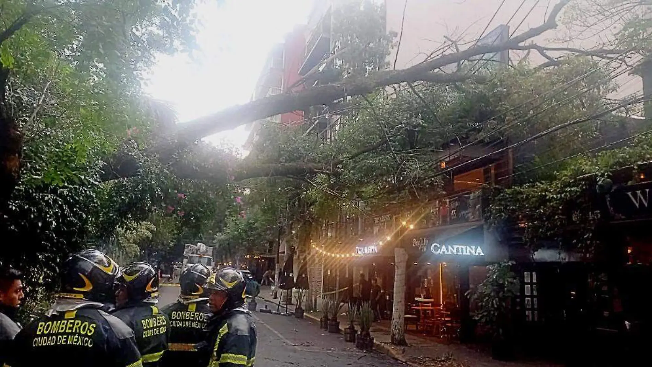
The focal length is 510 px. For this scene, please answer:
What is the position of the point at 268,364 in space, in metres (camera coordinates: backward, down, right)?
(-10.45, 3.74, -1.18)

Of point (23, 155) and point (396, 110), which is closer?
point (23, 155)

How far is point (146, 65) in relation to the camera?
6543 mm

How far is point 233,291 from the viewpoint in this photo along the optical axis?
161 inches

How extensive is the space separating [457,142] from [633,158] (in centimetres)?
529

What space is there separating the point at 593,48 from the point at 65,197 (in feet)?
34.9

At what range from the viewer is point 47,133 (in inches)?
223

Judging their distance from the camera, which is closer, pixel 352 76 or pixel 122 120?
pixel 122 120

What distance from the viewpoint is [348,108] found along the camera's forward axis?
10172 millimetres

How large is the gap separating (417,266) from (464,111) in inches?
298

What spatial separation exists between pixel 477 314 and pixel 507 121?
4384 mm

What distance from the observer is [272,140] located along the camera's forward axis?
1791 centimetres

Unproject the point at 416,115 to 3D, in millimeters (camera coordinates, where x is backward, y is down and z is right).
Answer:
(-12352, -1660, 2210)

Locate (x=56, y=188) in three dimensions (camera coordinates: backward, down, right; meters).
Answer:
(-7.70, 0.08, -4.10)

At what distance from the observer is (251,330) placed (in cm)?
384

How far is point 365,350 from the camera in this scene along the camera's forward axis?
496 inches

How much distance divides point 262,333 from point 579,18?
11.7 metres

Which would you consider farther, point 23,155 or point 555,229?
point 555,229

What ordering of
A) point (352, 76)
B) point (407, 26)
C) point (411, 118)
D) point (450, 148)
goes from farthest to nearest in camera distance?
1. point (407, 26)
2. point (450, 148)
3. point (411, 118)
4. point (352, 76)

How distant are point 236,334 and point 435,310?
12.8 m

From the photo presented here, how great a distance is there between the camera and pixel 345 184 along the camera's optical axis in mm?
12234

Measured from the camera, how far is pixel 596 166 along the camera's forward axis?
9.54 metres

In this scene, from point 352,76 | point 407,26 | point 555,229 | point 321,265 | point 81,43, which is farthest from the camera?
point 321,265
